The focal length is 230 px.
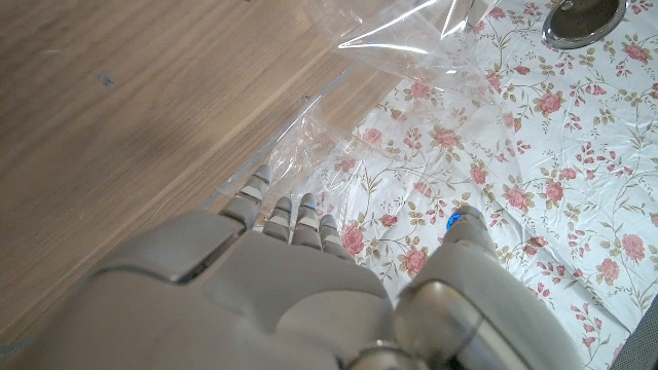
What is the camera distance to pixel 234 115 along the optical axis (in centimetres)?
25.5

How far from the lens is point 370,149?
653mm

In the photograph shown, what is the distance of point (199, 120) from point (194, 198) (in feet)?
0.41

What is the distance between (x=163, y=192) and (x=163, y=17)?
17.1cm

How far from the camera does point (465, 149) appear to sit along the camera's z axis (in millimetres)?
647

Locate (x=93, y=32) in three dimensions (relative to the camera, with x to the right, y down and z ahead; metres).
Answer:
(-0.132, -0.082, 0.126)

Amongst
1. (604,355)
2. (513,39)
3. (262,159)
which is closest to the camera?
(262,159)

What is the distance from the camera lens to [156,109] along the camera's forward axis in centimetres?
18.2

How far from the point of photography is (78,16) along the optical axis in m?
0.12

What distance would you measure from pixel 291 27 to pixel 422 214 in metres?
0.54

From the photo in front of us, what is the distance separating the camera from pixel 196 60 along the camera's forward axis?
0.18 metres

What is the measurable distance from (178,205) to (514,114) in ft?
2.77

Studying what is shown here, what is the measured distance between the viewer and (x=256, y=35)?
0.672 ft

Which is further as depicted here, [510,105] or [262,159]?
[510,105]

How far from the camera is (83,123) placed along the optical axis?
15.2cm

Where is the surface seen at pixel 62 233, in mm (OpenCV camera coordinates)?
(-232, 33, 196)

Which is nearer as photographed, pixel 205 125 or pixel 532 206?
pixel 205 125
